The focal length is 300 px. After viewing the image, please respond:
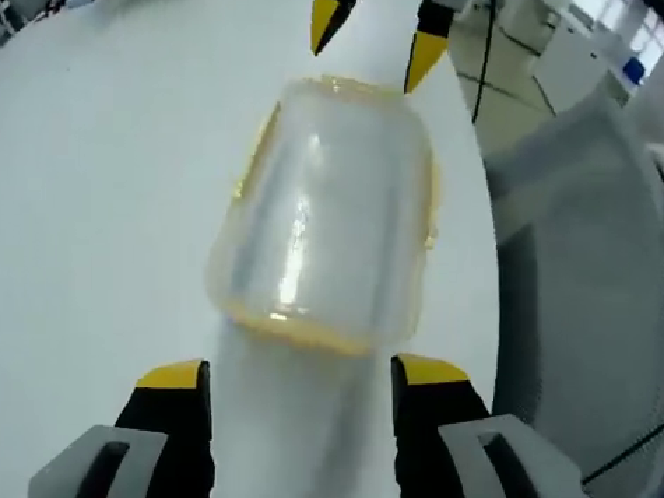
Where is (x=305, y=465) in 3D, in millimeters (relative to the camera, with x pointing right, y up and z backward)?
(-13, -150, -165)

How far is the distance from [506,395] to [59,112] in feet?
1.99

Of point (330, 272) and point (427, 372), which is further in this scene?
point (330, 272)

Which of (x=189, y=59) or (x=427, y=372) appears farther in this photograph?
(x=189, y=59)

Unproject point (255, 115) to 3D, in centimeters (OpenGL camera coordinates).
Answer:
(-7.4, 13.1, -26.3)

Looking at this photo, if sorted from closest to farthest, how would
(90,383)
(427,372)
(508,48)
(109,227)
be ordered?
(427,372)
(90,383)
(109,227)
(508,48)

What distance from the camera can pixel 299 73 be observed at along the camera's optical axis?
0.30 m

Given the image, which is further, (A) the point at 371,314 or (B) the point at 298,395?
(A) the point at 371,314

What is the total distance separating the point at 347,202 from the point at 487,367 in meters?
0.19

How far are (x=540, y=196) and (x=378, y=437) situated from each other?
0.884ft

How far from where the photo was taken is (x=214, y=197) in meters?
0.23

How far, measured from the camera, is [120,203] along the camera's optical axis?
207 mm

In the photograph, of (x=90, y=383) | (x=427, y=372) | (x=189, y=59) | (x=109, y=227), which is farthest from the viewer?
(x=189, y=59)

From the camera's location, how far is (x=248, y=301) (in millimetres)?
200

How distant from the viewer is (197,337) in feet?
0.61

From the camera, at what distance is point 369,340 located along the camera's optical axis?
20.5cm

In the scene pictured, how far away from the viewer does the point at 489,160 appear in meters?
0.29

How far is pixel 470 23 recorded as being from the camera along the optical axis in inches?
88.16

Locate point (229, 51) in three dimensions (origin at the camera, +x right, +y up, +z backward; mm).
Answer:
(-125, 250, -300)

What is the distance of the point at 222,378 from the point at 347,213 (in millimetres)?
157

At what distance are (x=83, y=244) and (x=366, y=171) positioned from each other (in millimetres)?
262

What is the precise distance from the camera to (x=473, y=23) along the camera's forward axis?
2.27 meters

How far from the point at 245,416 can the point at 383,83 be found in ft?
1.19
